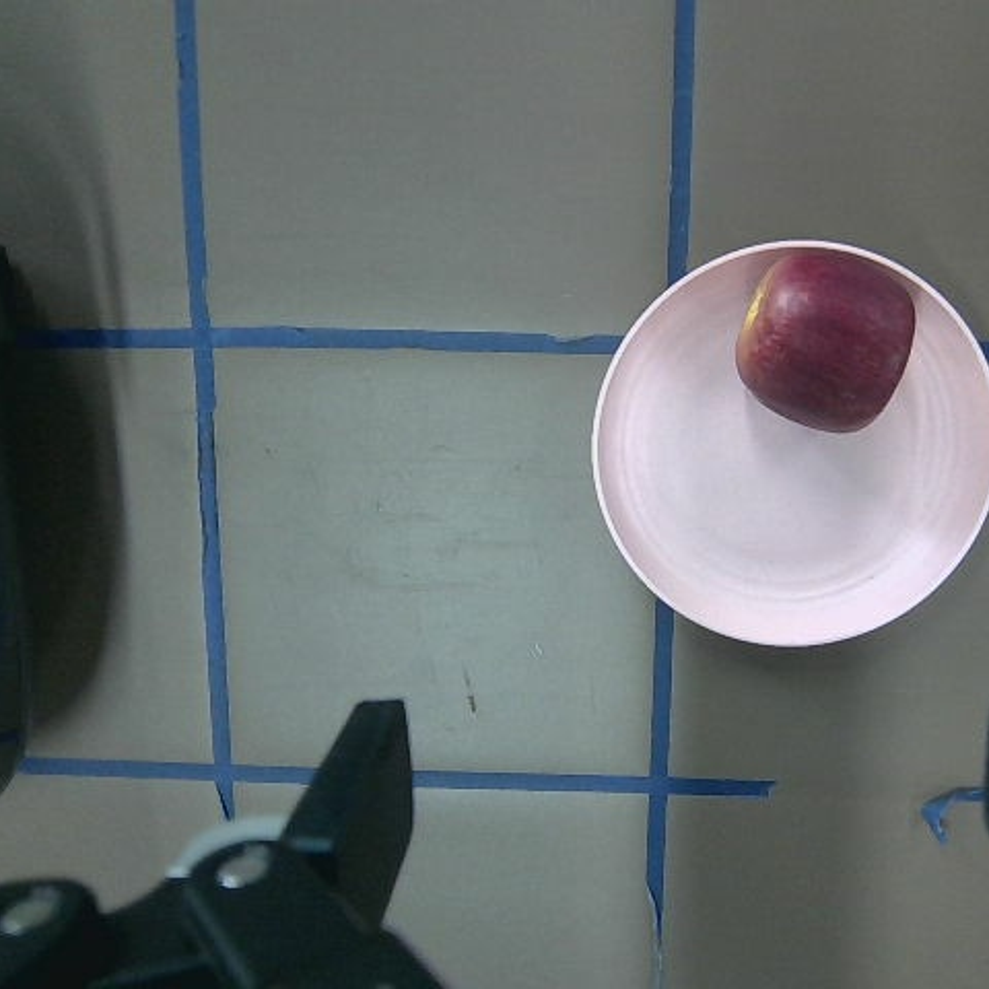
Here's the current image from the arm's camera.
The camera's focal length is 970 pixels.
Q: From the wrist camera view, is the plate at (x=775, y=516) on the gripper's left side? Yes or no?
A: no
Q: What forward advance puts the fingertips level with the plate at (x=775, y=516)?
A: 33.3 cm
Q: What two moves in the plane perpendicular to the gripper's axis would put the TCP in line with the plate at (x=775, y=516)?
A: right by 5.7 cm, then down by 4.3 cm
